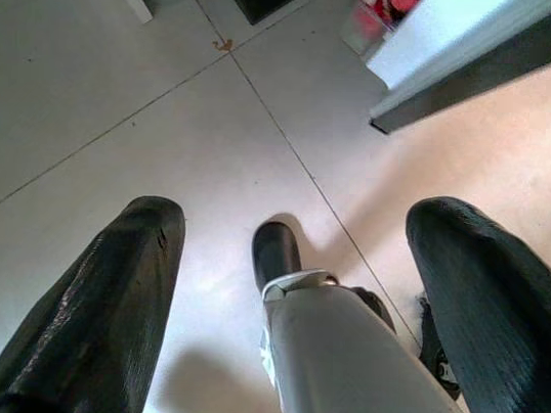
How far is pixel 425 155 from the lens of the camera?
2.079 ft

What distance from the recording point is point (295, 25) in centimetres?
62.2

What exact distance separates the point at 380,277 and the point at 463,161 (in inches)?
8.65

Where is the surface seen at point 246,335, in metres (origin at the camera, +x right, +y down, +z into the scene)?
(-0.045, 0.196, 0.638)

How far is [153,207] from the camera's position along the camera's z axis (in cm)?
9.1

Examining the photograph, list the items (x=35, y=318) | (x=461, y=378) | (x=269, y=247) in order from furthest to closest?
(x=269, y=247), (x=461, y=378), (x=35, y=318)

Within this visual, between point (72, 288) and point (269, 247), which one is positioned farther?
point (269, 247)

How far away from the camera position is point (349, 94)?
2.060ft

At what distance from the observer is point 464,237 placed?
0.08 m

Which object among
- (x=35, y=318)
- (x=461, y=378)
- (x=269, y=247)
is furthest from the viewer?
(x=269, y=247)

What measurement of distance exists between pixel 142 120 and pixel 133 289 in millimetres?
596

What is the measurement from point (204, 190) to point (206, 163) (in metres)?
0.04

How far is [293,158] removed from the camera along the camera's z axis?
63.1 centimetres

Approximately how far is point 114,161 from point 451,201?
0.60m

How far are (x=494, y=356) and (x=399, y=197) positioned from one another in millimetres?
589

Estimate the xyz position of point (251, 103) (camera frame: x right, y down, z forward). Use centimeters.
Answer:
(-3.7, -15.7, 62.5)

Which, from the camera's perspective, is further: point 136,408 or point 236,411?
point 236,411

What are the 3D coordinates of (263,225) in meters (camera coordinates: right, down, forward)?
(-0.018, 0.028, 0.634)

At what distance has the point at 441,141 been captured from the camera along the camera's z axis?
0.63 meters

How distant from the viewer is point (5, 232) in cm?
61.5

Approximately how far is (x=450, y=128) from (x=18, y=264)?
26.94 inches

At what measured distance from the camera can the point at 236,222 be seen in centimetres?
63.3

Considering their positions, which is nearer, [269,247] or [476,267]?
[476,267]
